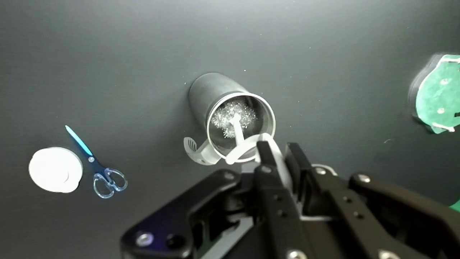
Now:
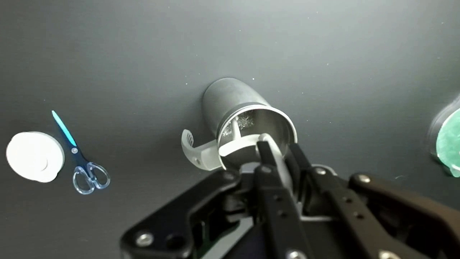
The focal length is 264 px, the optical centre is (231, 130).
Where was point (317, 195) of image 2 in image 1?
on the gripper
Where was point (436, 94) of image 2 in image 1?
[410, 61]
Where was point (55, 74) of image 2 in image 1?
[64, 92]
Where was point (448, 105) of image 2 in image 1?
[422, 70]
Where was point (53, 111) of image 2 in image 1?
[66, 126]
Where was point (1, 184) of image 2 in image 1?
[29, 200]
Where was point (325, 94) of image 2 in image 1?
[311, 75]
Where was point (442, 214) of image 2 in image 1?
on the gripper
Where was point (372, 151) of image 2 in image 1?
[360, 121]
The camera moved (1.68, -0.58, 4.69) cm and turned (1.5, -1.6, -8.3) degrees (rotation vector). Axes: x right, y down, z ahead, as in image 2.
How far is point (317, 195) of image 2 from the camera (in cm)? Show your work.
Match in image 1: it moves with the camera, so can't triangulate
Depth ~ 11.3 cm
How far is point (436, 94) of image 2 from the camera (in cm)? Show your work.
Match in image 1: (410, 61)
Lens distortion: small
Corrected for the turn = (410, 61) rotated by (-1.5, 1.6, 8.3) degrees = (428, 94)
Parallax in x = 428 - 436 = -8 px, too small to triangulate
Depth ~ 55.2 cm
